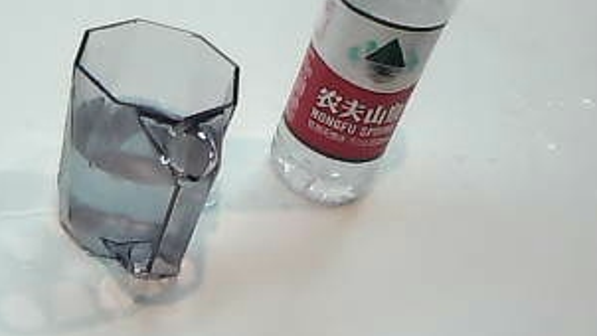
In the real world, how wide is the mug (meters)?
0.077
Checking: how far is the mug from my camera right now (meters)?
0.403
Longest visible extent of the mug (meters)?
0.123
